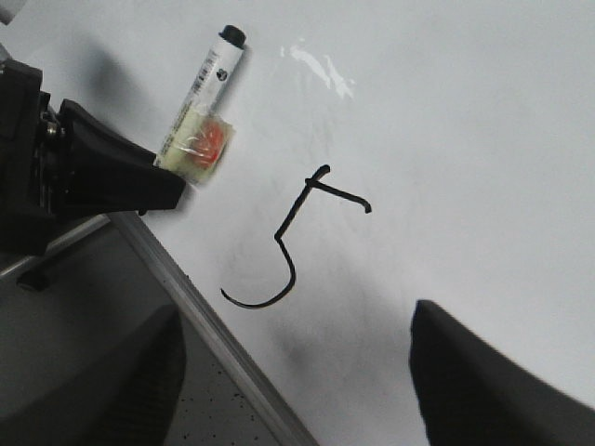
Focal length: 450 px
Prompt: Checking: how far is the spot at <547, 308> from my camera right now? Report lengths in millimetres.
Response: 195

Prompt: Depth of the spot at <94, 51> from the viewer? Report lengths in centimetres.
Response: 35.4

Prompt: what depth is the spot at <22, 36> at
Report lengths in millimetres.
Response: 409

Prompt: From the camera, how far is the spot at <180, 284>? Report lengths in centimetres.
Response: 31.1

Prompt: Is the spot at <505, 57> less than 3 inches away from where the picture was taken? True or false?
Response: False.

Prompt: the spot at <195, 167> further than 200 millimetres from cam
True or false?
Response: True.

